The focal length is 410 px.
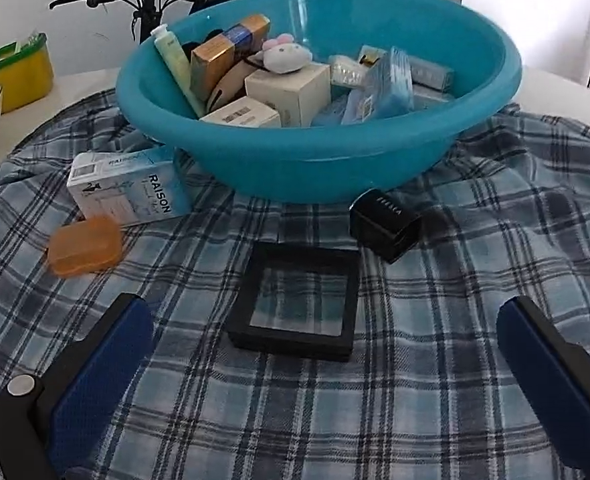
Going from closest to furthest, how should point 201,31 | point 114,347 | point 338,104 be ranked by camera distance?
point 114,347 < point 338,104 < point 201,31

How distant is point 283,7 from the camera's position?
0.43m

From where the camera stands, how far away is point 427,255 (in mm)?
270

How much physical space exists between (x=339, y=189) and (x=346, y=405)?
0.485 ft

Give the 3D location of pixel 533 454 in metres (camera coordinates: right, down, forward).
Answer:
(0.119, 0.117, 0.166)

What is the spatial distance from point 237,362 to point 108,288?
0.377ft

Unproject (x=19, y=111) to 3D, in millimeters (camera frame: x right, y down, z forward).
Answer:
(-443, -183, 522)

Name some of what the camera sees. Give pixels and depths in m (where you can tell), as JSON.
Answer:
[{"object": "light blue RAISON box", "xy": [130, 187], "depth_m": 0.287}, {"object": "flat black frame box", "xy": [295, 301], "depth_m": 0.256}, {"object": "blue plaid cloth", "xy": [457, 335], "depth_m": 0.225}, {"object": "teal basin", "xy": [297, 167]}, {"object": "orange soap case", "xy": [84, 246], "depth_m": 0.285}, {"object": "small black box", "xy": [385, 224], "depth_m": 0.257}]

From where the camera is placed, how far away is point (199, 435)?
20.0 centimetres

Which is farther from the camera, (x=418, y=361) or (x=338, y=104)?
(x=338, y=104)

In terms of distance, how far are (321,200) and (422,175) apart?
0.299 feet

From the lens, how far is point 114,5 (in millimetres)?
1209

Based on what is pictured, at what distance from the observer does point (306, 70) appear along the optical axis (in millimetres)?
341

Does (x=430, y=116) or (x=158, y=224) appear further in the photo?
(x=158, y=224)

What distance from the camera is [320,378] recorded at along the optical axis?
21.9 cm

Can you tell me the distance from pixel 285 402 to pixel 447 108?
7.35 inches

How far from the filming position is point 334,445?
191 millimetres

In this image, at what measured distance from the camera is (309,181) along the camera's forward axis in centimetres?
27.5
